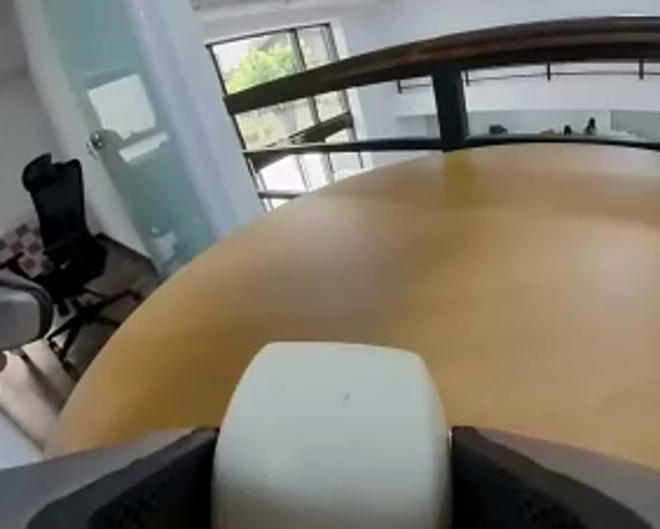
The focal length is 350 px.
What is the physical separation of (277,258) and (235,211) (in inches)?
29.84

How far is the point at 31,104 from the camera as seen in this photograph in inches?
103.90

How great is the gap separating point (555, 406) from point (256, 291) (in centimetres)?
35.6

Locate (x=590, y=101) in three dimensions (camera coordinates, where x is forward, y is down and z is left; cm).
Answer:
(431.9, -246.4, -397.9)

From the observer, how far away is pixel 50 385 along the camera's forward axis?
170.7 centimetres

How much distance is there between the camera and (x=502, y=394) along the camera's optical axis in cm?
23.5

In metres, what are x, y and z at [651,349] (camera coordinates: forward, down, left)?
(0.213, 0.069, -0.249)

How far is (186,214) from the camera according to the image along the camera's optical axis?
1274mm

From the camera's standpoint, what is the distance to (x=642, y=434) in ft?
0.556

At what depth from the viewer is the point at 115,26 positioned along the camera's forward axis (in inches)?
36.16

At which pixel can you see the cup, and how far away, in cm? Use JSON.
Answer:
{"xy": [328, 469], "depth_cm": 6.7}

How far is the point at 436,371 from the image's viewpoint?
0.273 meters

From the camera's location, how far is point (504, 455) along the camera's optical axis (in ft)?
0.221

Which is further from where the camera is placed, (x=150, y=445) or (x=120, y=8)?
(x=120, y=8)

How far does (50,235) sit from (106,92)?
1221mm

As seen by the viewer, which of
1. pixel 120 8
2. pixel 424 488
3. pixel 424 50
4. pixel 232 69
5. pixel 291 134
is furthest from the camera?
pixel 291 134

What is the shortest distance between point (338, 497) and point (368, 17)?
25.292 ft

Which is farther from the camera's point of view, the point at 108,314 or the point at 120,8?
the point at 108,314

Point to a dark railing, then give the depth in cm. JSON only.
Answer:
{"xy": [579, 50], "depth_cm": 48.7}
